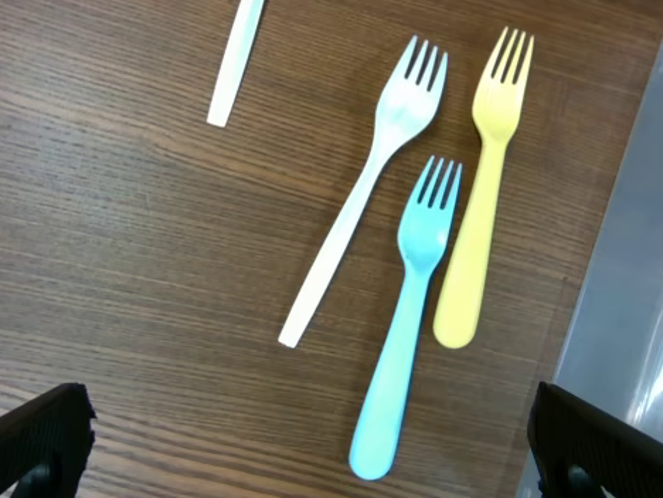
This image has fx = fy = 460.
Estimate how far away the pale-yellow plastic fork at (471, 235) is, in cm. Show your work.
Real size ≈ 16.6 cm
Edge pixels: (449, 346), (512, 32)
Size in the image = √((512 - 449)² + (346 - 32)²) = 320 px
Depth = focal length × real size / size in the image = 460 × 16.6 / 320 = 23.9 cm
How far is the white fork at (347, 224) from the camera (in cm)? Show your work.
Real size ≈ 16.5 cm
Edge pixels: (287, 345), (435, 48)
Size in the image = √((435 - 287)² + (345 - 48)²) = 332 px
Depth = focal length × real size / size in the image = 460 × 16.5 / 332 = 22.9 cm
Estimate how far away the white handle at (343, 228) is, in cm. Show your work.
Real size ≈ 10.2 cm
Edge pixels: (286, 343), (379, 157)
Size in the image = √((379 - 286)² + (343 - 157)²) = 208 px
Depth = focal length × real size / size in the image = 460 × 10.2 / 208 = 22.6 cm
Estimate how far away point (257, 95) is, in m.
0.224
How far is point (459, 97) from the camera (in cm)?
23.6
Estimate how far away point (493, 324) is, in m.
0.236
